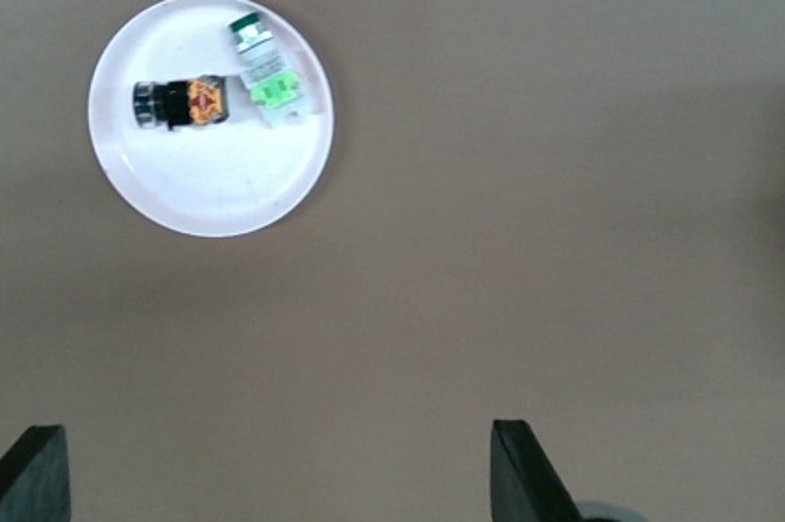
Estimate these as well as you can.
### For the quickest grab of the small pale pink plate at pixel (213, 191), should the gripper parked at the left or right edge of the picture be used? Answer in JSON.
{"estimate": "left"}

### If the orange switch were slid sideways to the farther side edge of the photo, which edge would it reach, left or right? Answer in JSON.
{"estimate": "right"}

